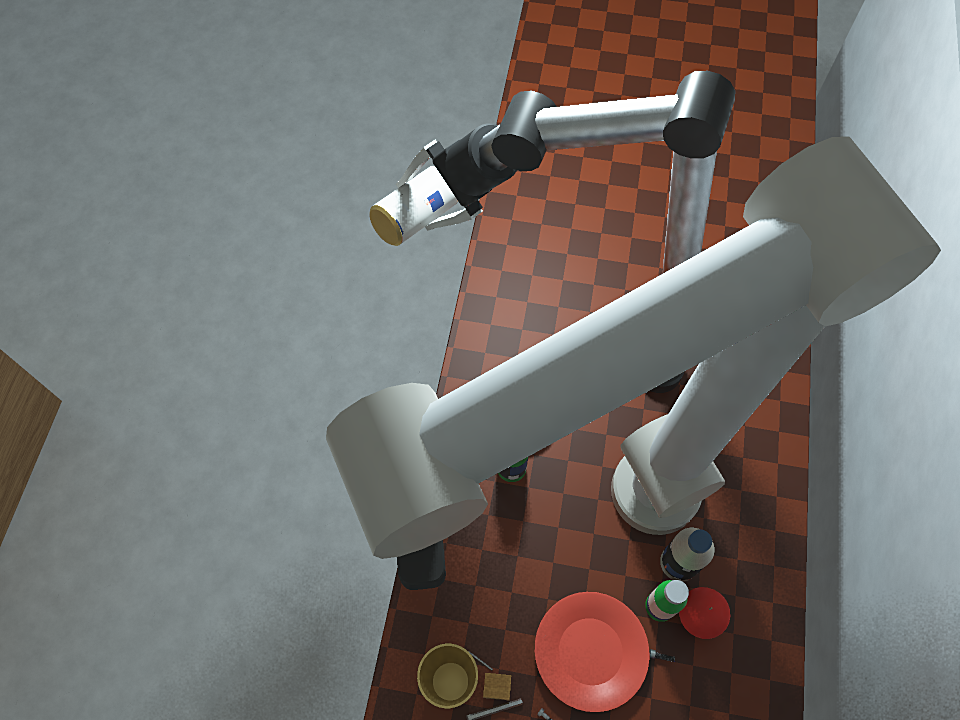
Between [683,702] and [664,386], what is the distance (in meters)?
0.470

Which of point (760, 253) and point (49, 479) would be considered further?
point (49, 479)

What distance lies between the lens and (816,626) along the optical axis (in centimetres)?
147.0

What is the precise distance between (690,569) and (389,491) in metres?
0.654

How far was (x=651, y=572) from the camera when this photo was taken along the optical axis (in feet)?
4.148

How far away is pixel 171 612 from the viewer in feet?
6.805

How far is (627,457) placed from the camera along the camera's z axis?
1197mm

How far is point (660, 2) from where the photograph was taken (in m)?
1.761

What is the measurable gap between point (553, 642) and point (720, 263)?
0.734 metres

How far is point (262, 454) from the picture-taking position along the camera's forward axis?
224.6cm

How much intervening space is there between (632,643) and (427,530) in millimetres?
632

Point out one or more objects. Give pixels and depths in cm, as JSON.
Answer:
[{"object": "bottle", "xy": [687, 554], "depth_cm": 116.0}, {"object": "plate", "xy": [592, 651], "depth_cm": 121.3}]

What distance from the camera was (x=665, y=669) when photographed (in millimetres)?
1206

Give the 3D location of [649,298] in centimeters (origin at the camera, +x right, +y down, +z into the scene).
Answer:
(13.5, -4.9, 67.4)

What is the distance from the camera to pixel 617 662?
3.959 ft

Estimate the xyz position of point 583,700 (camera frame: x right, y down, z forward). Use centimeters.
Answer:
(14.4, 47.2, 117.6)

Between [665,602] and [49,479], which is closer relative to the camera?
[665,602]

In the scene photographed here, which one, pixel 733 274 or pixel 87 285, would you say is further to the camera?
pixel 87 285
